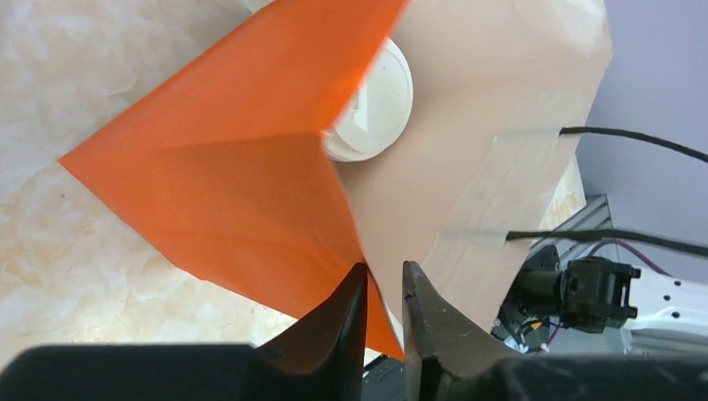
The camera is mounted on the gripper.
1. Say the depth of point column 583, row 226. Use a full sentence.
In camera coordinates, point column 583, row 226 has a depth of 71.7 centimeters.
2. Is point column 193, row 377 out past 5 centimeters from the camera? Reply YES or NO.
NO
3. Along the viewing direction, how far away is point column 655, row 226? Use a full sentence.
Point column 655, row 226 is at a depth of 72.1 centimeters.
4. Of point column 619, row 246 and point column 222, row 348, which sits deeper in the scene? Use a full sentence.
Of point column 619, row 246 and point column 222, row 348, the more remote from the camera is point column 619, row 246.
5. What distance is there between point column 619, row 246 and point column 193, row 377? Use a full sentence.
The direct distance between point column 619, row 246 and point column 193, row 377 works out to 85.6 centimeters.
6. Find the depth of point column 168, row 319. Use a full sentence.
Seen from the camera, point column 168, row 319 lies at a depth of 34.2 centimeters.
